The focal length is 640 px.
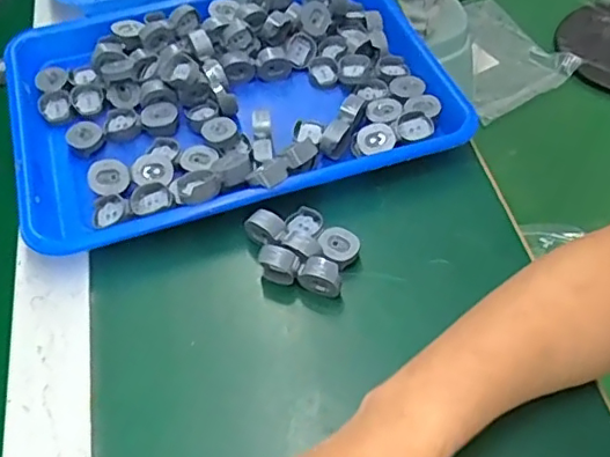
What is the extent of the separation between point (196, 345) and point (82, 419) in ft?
0.252

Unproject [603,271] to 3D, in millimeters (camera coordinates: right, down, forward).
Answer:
(169, 24, 359)

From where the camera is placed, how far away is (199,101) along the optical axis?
511 millimetres

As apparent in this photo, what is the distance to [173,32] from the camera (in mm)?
537

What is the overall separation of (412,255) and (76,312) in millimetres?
224

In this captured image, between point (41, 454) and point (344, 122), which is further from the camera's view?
point (344, 122)

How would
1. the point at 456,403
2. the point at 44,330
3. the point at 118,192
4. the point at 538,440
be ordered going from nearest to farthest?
the point at 456,403, the point at 538,440, the point at 44,330, the point at 118,192

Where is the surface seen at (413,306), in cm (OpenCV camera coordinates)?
(7.0, 5.0, 41.1)

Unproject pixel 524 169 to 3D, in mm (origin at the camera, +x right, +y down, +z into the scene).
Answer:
(532, -143, 1531)

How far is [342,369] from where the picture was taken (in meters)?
0.393

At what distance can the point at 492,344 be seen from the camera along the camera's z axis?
0.330 meters

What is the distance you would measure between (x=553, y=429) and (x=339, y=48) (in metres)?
0.342

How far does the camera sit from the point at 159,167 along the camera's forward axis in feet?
1.527

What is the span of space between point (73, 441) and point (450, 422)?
8.46 inches

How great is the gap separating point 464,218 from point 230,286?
0.570 ft

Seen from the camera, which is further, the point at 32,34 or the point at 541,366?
the point at 32,34

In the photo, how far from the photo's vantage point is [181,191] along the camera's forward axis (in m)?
0.442

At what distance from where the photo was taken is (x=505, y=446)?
0.359 m

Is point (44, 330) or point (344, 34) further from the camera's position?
point (344, 34)

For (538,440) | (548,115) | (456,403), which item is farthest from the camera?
(548,115)

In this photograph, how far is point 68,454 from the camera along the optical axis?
36.9cm

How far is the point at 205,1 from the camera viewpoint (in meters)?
0.565

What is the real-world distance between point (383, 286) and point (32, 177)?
10.17 inches
